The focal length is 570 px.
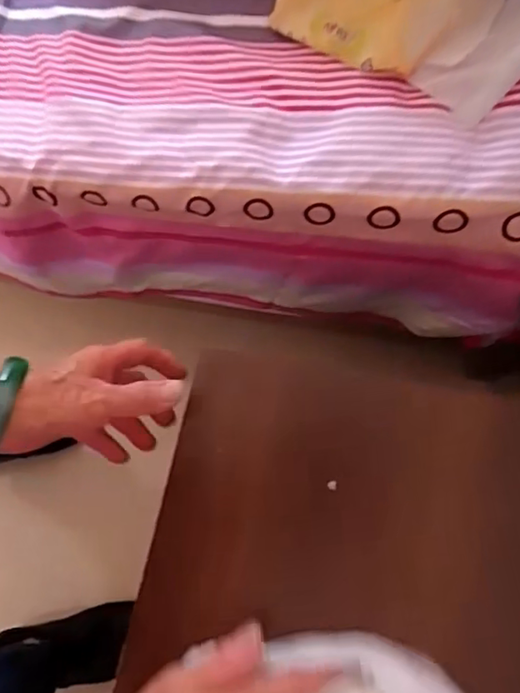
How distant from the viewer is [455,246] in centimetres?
39.6

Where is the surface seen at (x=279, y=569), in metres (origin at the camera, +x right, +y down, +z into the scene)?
(0.016, 0.176, 0.464)

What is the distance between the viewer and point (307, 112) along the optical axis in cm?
40.3

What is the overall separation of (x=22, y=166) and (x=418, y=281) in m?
0.319

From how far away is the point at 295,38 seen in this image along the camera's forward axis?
421mm

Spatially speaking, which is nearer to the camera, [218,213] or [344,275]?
[218,213]

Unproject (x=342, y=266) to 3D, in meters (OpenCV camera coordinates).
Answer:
(0.066, -0.064, 0.453)

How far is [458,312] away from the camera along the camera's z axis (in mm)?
468

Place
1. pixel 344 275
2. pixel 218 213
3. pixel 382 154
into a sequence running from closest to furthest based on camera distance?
1. pixel 382 154
2. pixel 218 213
3. pixel 344 275

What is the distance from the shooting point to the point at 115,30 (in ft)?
1.462

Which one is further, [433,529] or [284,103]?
[433,529]

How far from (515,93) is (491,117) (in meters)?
0.020

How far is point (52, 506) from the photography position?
1.025 metres

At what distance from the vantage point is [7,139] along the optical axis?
1.450ft

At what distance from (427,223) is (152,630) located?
0.358 m

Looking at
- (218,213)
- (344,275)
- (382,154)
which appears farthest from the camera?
(344,275)

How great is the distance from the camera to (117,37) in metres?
0.442

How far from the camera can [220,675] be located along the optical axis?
12.80 inches

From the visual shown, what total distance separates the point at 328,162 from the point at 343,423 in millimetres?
190

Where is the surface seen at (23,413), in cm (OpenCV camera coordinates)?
(-13.5, 3.8, 33.0)

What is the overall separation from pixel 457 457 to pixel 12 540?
84.9 centimetres

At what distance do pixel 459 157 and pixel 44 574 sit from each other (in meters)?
0.972

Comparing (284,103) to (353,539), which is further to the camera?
(353,539)
